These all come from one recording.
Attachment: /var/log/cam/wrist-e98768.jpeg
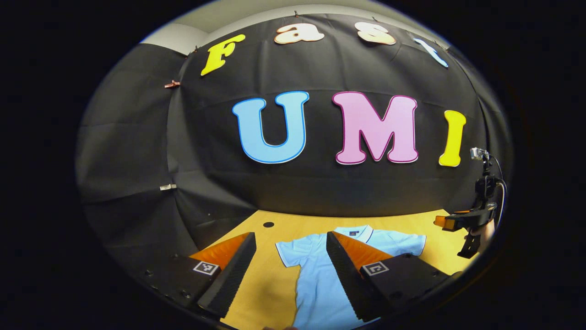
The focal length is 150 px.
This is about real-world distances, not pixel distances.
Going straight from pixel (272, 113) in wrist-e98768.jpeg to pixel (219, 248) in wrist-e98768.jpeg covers 55 cm.
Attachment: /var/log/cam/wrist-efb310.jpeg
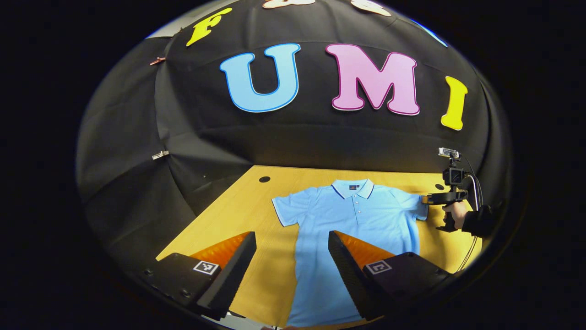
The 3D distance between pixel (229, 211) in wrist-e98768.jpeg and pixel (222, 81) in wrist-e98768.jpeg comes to 80 cm.
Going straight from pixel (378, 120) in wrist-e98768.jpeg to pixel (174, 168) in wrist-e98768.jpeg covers 99 cm.
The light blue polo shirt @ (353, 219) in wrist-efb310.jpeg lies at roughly 38 cm from the camera.
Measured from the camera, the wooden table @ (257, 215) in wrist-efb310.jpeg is 45 cm away.
